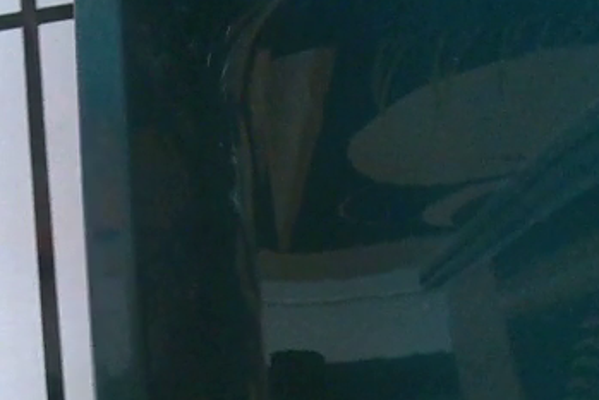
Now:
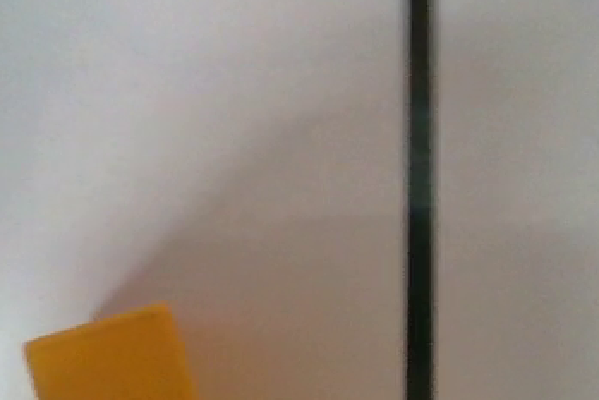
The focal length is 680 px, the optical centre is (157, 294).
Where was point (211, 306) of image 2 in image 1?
out of view
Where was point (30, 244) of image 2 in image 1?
out of view
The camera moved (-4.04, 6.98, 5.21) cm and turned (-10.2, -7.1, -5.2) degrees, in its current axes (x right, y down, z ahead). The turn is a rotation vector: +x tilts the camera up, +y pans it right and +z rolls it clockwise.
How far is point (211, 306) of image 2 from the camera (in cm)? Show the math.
Same point in image 1: out of view, so can't triangulate
Estimated depth ≈ 9.8 cm
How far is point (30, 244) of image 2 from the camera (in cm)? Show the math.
Same point in image 1: out of view, so can't triangulate
Estimated depth ≈ 10.4 cm
